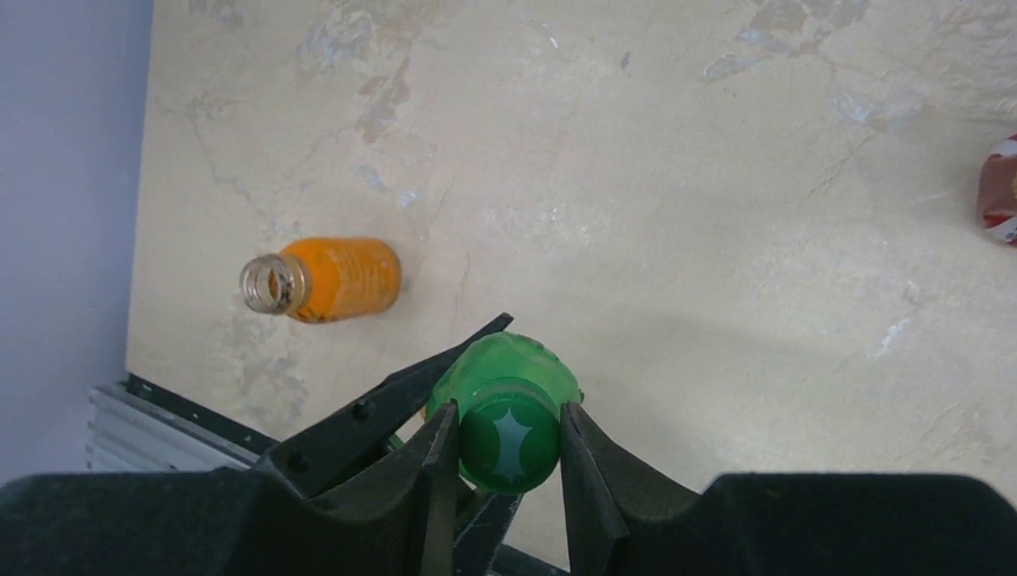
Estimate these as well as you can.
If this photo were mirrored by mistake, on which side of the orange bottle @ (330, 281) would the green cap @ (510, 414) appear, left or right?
left
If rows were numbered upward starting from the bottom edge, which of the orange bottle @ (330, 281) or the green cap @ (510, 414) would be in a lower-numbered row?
the green cap
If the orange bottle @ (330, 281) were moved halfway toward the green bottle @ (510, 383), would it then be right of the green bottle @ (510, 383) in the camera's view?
no
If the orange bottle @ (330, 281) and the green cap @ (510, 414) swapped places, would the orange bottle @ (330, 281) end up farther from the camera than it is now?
no
